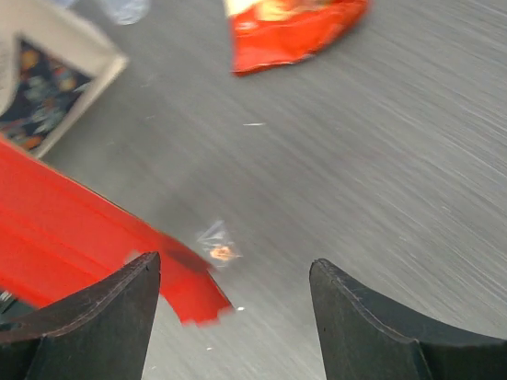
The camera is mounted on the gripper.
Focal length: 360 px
Looking at the gripper, is the snack bag at pixel 277,31 off to its left or its right? Right
